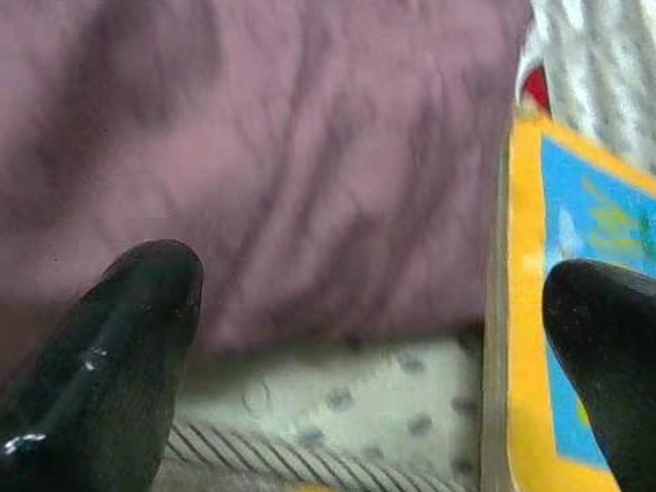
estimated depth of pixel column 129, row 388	6.9cm
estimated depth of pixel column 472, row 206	15.5cm
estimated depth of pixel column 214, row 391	15.0cm
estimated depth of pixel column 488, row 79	16.8cm
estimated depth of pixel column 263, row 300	11.8cm
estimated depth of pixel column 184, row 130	10.5cm
